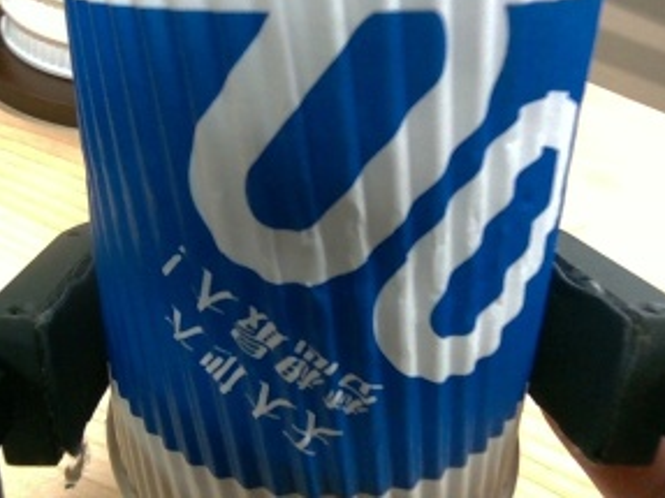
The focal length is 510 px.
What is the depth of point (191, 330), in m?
0.056
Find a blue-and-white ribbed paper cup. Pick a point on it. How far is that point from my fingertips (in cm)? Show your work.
Where the fingertips would meet: pixel (304, 249), depth ≈ 11.2 cm
Blue-and-white ribbed paper cup: pixel (330, 86), depth ≈ 4.3 cm
Ahead = object depth - fingertip depth = 4.3 - 11.2 = -6.9 cm
Right of the fingertips ≈ -0.3 cm
Down from the fingertips ≈ -1.8 cm
Straight-line distance = √(ahead² + right² + down²) = √((-6.9)² + (-0.3)² + (-1.8)²) = 7.1 cm
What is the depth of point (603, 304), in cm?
6.7
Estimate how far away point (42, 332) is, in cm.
6.4
